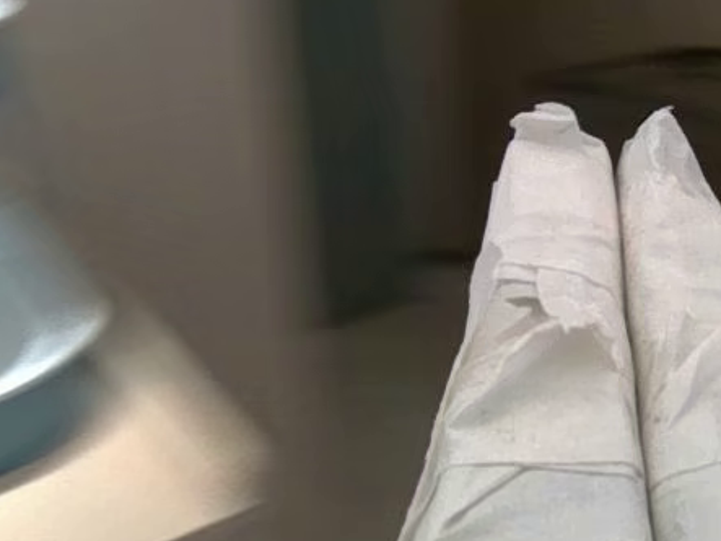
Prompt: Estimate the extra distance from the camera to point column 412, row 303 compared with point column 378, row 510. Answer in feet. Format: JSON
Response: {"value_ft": 2.1}

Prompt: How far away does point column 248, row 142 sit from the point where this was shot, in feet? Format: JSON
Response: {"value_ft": 4.5}

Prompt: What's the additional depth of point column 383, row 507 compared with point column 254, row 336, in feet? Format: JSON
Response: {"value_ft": 1.7}

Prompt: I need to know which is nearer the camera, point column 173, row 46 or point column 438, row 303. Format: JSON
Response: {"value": "point column 173, row 46"}

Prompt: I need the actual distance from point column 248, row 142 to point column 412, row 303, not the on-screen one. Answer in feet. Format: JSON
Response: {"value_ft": 4.4}

